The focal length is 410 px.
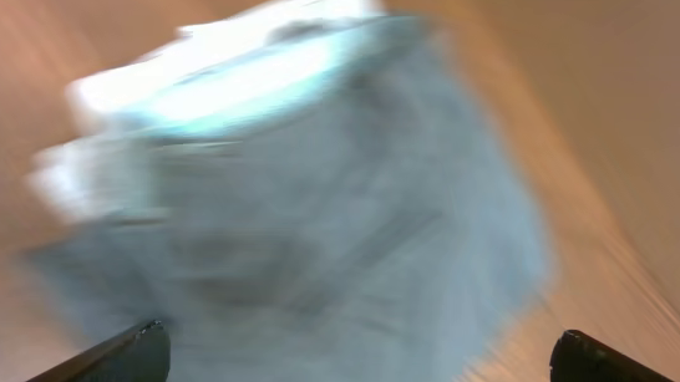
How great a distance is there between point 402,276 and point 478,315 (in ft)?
0.29

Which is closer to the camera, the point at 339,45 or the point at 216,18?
the point at 216,18

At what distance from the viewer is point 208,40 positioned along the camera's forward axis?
313mm

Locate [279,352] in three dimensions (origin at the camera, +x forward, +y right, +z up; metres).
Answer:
(0.293, -0.043, -0.118)

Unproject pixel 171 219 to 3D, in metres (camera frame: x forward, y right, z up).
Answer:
(0.282, -0.115, -0.020)

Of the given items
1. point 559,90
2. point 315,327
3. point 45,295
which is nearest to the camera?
point 45,295

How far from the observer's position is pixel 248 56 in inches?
12.69

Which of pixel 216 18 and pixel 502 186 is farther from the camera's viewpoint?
pixel 502 186

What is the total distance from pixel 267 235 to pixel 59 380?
0.24 meters

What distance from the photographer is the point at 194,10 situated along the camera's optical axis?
0.31 metres

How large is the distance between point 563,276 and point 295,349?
29.8 centimetres

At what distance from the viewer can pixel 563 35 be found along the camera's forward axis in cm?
40.9

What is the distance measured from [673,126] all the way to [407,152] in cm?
26.5

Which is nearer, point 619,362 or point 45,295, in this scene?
point 619,362

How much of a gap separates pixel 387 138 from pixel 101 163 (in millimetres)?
218

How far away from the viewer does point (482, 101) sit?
16.25 inches

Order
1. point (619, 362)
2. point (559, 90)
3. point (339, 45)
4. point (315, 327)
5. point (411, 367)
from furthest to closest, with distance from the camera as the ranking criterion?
point (559, 90), point (339, 45), point (411, 367), point (315, 327), point (619, 362)

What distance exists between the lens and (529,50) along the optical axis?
1.471 ft

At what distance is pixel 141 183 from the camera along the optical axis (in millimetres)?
279

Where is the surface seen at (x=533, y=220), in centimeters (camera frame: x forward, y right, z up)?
(41.2, 20.4, -3.1)

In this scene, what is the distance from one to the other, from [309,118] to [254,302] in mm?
150

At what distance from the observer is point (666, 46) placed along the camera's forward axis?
0.34 metres

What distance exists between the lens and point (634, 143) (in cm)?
41.2
